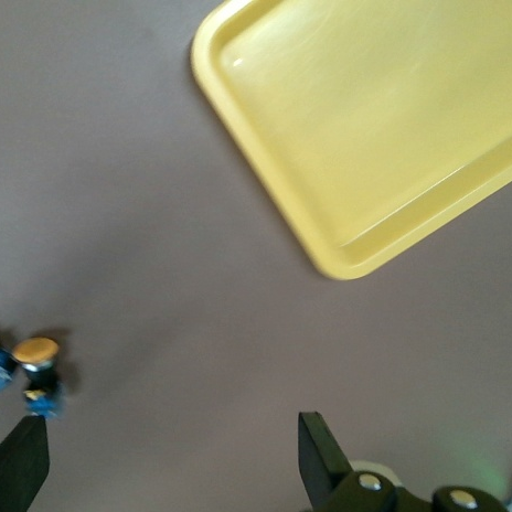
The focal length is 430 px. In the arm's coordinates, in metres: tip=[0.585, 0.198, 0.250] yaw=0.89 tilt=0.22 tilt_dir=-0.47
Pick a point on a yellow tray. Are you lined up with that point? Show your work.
Yellow tray: at (379, 115)
Where the gripper would land: (173, 241)
Offset right in the image: about 0.187 m
Offset up in the image: about 0.113 m
Image right, in the arm's axes = (cos(yaw), sin(yaw)) = (cos(0.89), sin(0.89)) = (0.629, 0.777)
Image up, in the arm's axes = (-sin(yaw), cos(yaw)) = (-0.777, 0.629)
Move = offset right * image right + offset up * image up = 0.187 * (0.629, 0.777) + 0.113 * (-0.777, 0.629) = (0.030, 0.216) m
Target = tip + move = (0.585, 0.198) + (0.030, 0.216) = (0.615, 0.414) m
Distance to move = sqrt(0.030^2 + 0.216^2) = 0.218 m
Lined up (within 0.02 m)? 0.218 >= 0.02, so no
